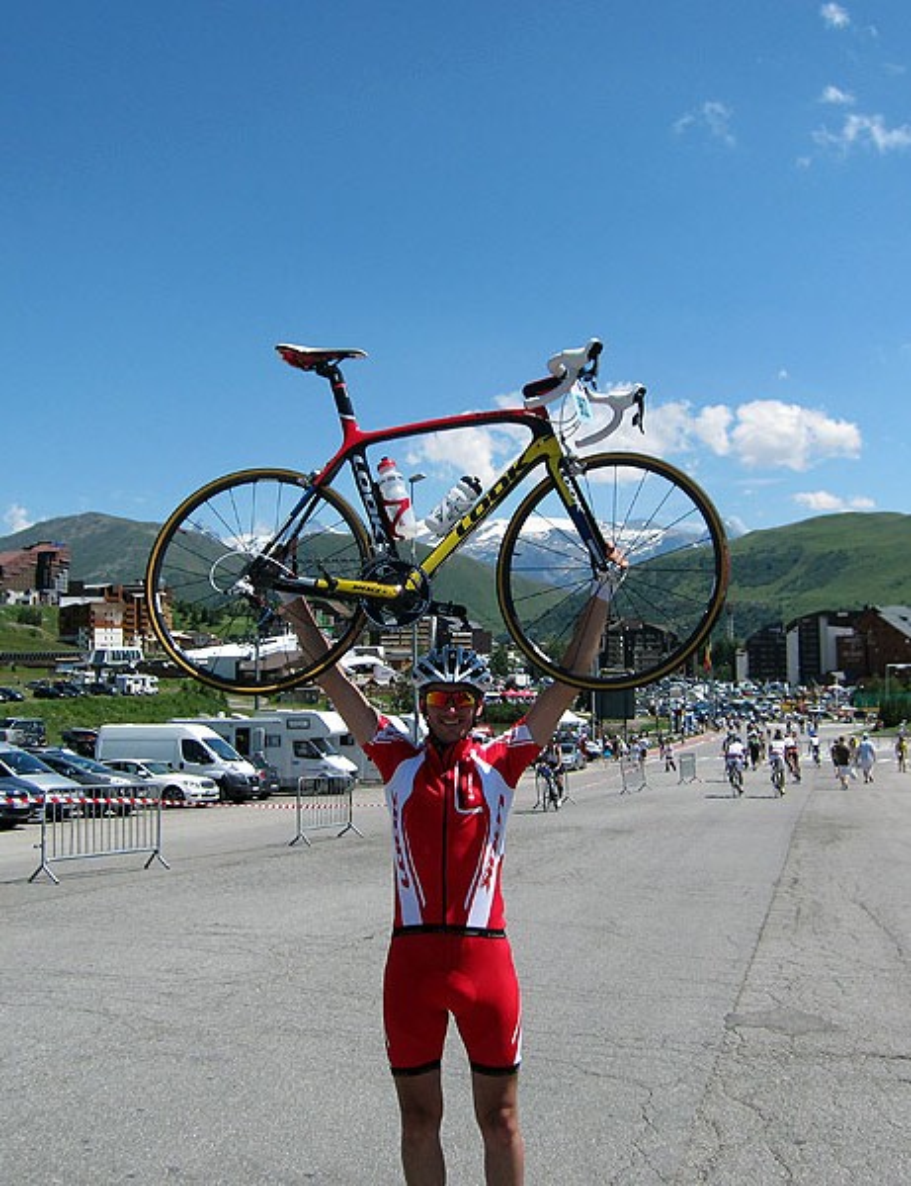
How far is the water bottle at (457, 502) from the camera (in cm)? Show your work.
Edges: (479, 479), (430, 532)
True span ≈ 33.7 cm
Span in pixels = sqrt((479 - 430)^2 + (532 - 479)^2) = 72 px
Focal length ≈ 1170 px
Depth = focal length * true span / span in pixels = 1170 * 33.7 / 72 = 547.6 cm
